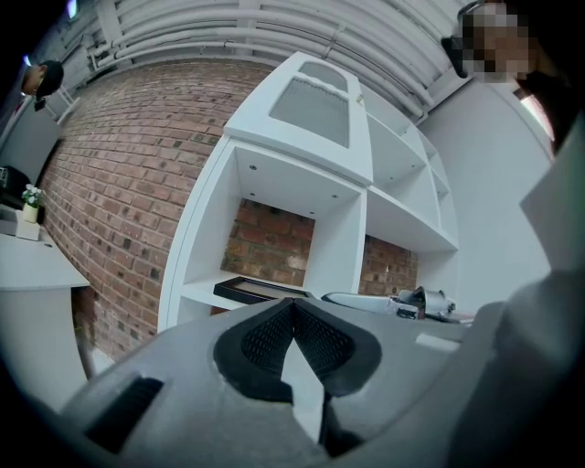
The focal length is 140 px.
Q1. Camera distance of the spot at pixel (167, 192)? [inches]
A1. 16.2 in

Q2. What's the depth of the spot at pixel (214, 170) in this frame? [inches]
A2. 7.2 in

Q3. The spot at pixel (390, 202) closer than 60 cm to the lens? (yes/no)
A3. Yes

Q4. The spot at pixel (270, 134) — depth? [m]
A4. 0.200 m

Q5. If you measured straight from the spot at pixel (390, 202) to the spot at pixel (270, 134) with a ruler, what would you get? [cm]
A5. 29.2 cm

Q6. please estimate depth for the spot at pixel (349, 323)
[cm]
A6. 6.5 cm

